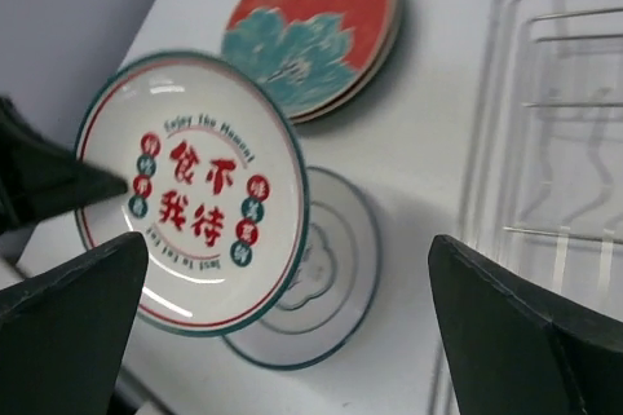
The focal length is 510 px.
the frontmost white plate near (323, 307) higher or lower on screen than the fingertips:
lower
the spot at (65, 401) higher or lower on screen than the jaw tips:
lower
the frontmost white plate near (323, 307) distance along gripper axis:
14 centimetres
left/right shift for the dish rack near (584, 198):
right by 23 centimetres
